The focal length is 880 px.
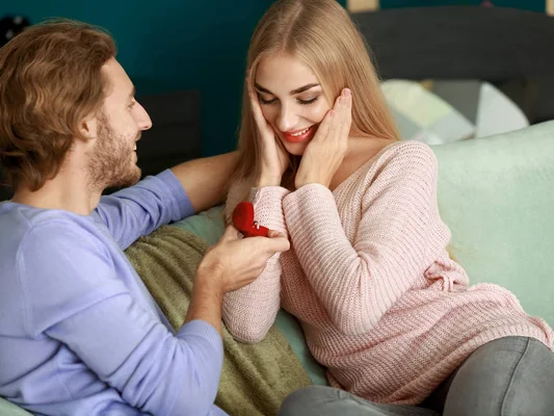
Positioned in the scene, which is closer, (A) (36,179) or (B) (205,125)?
(A) (36,179)

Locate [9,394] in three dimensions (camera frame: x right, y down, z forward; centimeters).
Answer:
(-41, 29, 136)

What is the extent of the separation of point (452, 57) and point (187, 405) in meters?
2.47

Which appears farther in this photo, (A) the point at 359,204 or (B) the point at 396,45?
(B) the point at 396,45

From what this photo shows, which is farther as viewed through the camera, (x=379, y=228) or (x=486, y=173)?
(x=486, y=173)

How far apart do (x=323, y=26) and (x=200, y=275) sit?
0.60 meters

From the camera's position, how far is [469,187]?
81.1 inches

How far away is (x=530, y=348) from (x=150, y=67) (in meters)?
2.28

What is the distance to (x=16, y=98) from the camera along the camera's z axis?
1285 millimetres

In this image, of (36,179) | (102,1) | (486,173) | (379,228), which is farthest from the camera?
(102,1)

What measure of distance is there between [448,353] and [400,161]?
0.37 m

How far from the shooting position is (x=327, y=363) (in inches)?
70.0

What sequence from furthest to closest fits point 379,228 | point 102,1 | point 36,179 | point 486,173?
point 102,1 > point 486,173 > point 379,228 > point 36,179

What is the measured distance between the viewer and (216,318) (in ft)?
4.58

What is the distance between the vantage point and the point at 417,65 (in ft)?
11.2

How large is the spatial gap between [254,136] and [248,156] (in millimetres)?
61

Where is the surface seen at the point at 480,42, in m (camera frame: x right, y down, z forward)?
(0.81, -0.66, 3.49)

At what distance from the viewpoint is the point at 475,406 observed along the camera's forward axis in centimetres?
144

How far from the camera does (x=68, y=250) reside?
4.09ft

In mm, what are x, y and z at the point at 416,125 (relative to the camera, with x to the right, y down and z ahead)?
(540, -321, 3423)

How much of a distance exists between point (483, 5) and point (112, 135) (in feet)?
8.09

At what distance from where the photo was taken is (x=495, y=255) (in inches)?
80.2

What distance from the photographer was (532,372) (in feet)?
4.87
